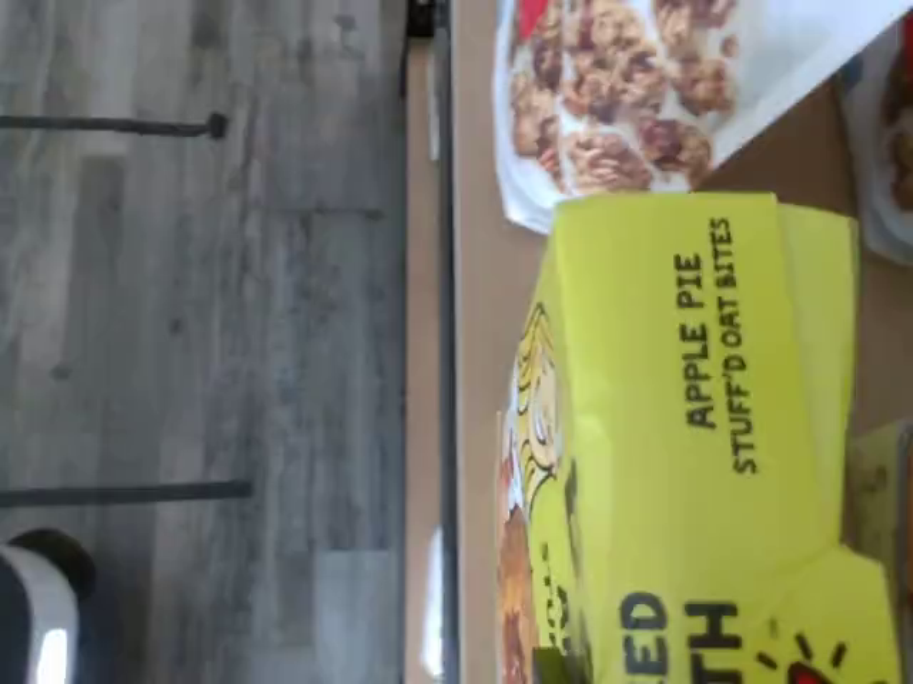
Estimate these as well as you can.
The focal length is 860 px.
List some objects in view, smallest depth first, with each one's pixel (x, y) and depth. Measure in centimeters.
1. white granola bag: [589, 96]; 23.5 cm
2. white granola bag: [878, 84]; 30.3 cm

